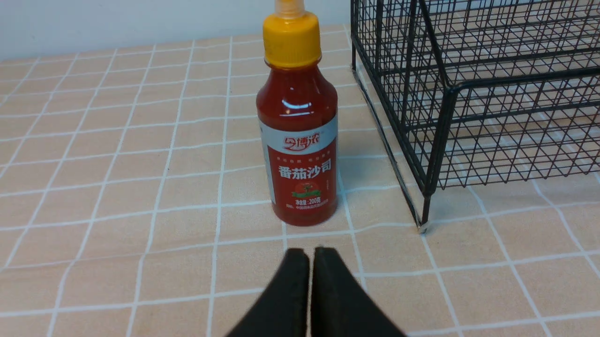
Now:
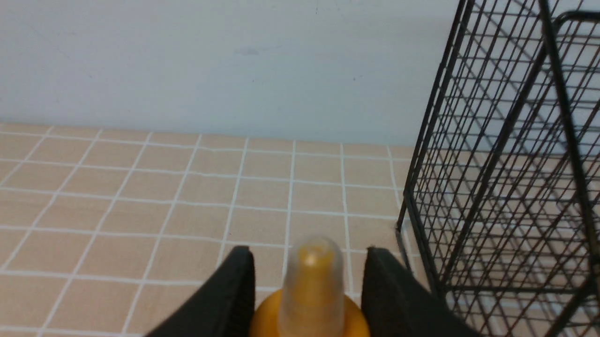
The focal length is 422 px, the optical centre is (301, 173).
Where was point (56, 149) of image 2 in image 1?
[87, 65]
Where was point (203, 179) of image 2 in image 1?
[203, 66]
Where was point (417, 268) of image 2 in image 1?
[370, 90]
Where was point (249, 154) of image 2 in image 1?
[235, 45]
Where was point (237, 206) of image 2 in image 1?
[232, 77]
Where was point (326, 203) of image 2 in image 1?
hidden
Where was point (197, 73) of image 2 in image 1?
out of view
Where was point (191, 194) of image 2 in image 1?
[196, 76]
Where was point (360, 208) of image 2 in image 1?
[326, 64]
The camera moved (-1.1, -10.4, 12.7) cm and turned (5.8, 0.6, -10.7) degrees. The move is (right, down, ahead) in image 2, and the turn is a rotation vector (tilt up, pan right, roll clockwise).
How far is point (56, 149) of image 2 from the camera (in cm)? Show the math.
Match in image 1: (87, 65)
Lens distortion: small
With the camera's turn undone = (87, 65) rotated by (-5.8, -0.6, 10.7) degrees = (106, 72)
Shift in y = 72 - 149 = -77 px
Pixels from centre = 72 - 173 = -101 px
Depth = (focal length * move down - pixels from centre * move ahead) / shift = (422 * (-10.4) - (-101) * 12.7) / (-77) = (-4388.8 - (-1282.7)) / (-77) = -3106.1 / (-77) = 40.3 cm
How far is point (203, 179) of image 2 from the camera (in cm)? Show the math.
Match in image 1: (203, 66)
Lens distortion: small
With the camera's turn undone = (203, 66) rotated by (-5.8, -0.6, 10.7) degrees = (218, 94)
Shift in y = 94 - 179 = -85 px
Pixels from centre = 94 - 173 = -79 px
Depth = (focal length * move down - pixels from centre * move ahead) / shift = (422 * (-10.4) - (-79) * 12.7) / (-85) = (-4388.8 - (-1003.3)) / (-85) = -3385.5 / (-85) = 39.8 cm
